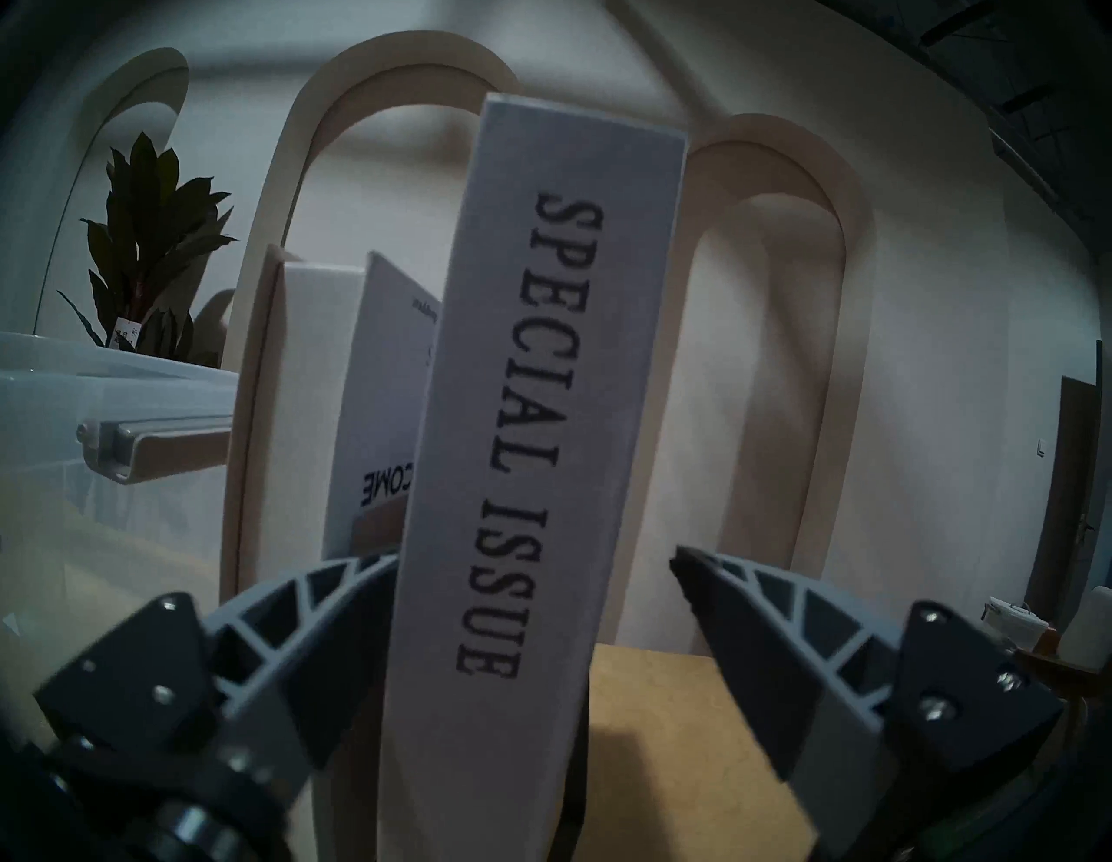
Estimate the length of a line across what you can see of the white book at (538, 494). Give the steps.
Actual size: about 4.0 cm
Opposite edges: (416, 473), (622, 509)
Size in pixels = sqrt((622 - 416)^2 + (509 - 473)^2) = 209 px
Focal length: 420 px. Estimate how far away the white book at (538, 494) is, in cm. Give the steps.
Distance from the camera = focal length * actual size / size in pixels = 420 * 4.0 / 209 = 8.0 cm
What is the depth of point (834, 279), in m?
1.539
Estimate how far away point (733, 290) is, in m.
1.510
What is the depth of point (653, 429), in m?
1.508
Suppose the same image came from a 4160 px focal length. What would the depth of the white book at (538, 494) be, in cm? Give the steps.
Distance from the camera = focal length * actual size / size in pixels = 4160 * 4.0 / 209 = 79.6 cm
